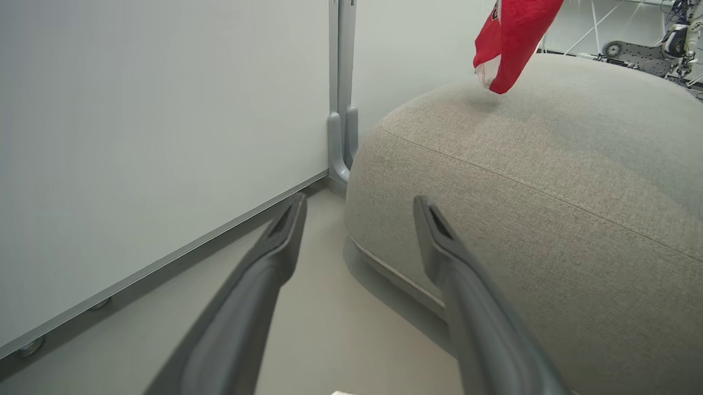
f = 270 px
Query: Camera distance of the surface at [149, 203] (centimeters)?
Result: Roughly 42.9 centimeters from the viewpoint.
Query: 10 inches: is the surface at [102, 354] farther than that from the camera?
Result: Yes
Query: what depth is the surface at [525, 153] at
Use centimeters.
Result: About 31.2 centimeters.
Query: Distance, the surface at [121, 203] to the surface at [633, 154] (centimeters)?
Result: Around 69.2 centimeters.
